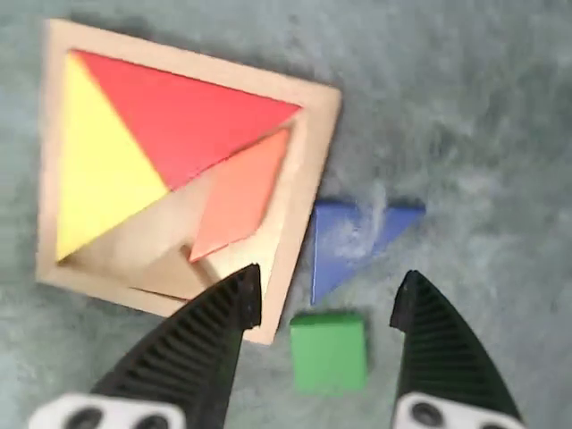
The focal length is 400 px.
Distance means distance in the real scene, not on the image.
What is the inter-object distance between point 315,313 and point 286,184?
0.070 m

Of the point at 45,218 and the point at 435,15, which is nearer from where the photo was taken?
the point at 435,15

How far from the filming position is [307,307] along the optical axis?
206 mm

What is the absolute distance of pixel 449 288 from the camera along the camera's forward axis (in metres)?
0.194

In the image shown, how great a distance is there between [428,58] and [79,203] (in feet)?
0.551

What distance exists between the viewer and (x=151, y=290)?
0.209 m

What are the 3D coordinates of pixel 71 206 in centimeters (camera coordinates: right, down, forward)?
(-10.5, -0.4, 19.0)

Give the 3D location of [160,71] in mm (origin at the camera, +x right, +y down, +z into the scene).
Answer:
(-55, -59, 166)

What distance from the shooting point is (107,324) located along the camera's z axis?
0.220 meters

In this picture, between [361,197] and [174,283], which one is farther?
[174,283]

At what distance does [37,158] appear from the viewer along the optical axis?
7.80 inches

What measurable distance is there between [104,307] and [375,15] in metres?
0.195

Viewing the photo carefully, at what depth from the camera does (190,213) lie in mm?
195

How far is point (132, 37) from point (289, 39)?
2.47 inches

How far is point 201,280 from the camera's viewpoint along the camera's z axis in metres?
0.203

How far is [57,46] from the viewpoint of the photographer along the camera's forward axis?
0.167 m

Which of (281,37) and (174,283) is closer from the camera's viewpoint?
(281,37)
